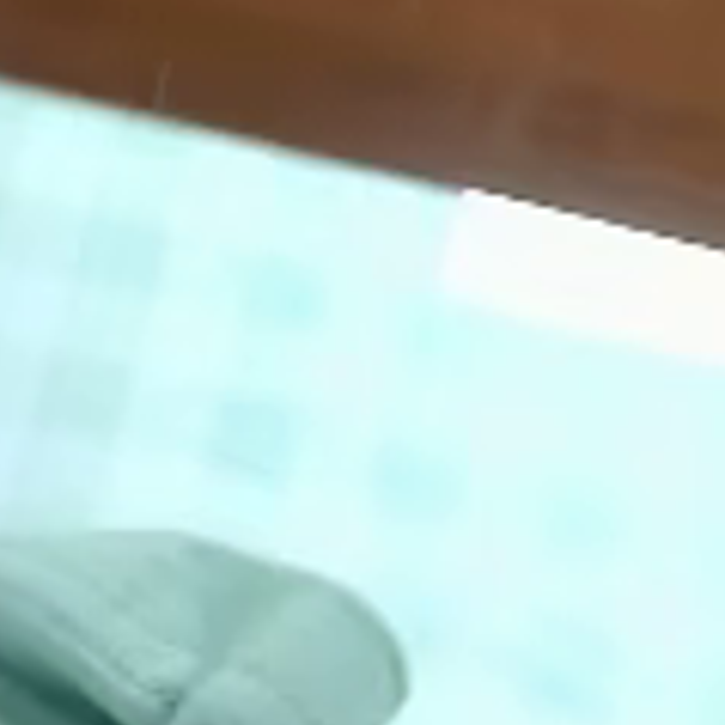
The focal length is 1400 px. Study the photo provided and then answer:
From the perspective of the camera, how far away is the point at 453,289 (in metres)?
0.698

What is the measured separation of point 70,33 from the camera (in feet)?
4.542

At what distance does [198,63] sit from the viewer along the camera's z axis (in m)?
1.400

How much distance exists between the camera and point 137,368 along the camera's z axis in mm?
647

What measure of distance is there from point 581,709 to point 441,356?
0.592 feet

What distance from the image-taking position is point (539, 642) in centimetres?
62.4

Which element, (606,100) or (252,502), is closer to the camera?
(252,502)

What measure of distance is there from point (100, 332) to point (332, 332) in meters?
0.110

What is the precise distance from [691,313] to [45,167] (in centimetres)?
32.8

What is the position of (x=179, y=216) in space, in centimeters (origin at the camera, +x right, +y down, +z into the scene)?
(-8.9, -7.1, 68.8)

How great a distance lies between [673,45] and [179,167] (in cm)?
95.9

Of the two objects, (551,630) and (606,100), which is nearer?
(551,630)

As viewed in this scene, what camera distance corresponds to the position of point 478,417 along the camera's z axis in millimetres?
668

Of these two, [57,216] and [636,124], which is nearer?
[57,216]

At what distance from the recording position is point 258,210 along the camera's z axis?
698 mm

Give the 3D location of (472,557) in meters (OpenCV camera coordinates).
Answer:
(0.050, 0.089, 0.636)

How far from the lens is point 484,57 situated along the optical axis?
1.476 m

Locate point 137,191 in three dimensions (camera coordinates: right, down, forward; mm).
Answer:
(-110, -83, 690)

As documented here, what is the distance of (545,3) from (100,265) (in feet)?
3.158

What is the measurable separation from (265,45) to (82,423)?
86.3 cm

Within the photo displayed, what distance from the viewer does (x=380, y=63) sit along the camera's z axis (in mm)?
1445
